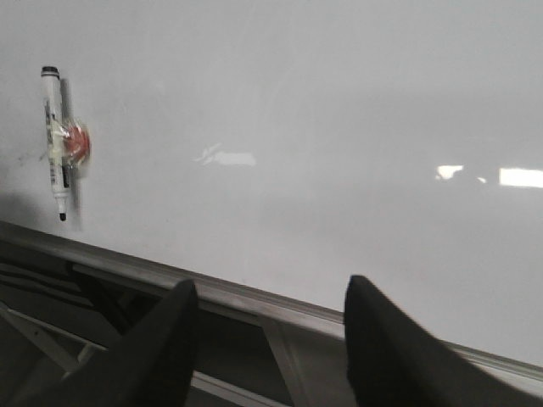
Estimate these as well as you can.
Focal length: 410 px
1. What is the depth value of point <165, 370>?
0.083 m.
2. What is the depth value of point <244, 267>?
0.344 m.
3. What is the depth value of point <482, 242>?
0.267 m.
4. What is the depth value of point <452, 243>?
0.274 m.
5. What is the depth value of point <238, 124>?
0.330 m.
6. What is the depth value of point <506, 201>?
0.259 m.
